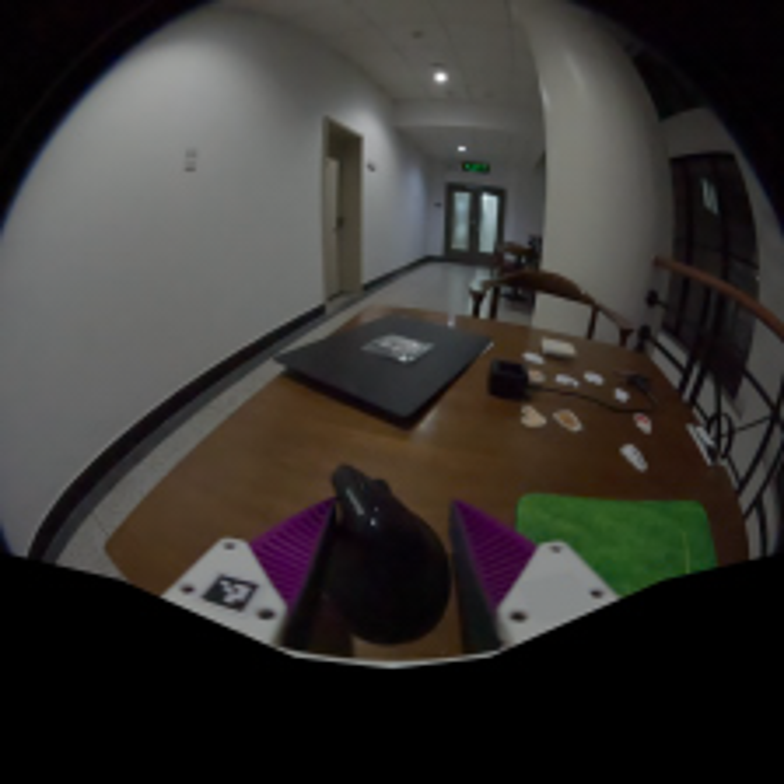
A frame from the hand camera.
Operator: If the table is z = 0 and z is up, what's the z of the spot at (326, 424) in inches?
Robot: 0.0
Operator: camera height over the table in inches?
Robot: 7.8
